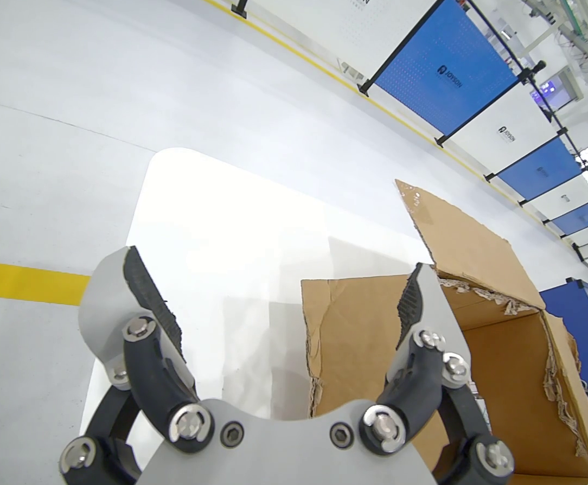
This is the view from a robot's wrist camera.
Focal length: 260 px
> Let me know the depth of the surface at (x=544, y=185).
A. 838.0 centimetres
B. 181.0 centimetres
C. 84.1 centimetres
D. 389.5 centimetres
D
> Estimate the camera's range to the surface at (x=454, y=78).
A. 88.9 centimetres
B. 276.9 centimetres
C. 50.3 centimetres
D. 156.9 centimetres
B
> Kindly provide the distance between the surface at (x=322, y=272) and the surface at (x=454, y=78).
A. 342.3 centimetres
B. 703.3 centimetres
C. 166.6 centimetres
A
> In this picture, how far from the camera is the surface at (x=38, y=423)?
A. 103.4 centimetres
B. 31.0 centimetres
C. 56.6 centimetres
C
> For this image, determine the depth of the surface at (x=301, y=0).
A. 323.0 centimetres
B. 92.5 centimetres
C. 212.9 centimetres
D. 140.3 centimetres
C
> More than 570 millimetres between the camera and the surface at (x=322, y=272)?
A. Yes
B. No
B
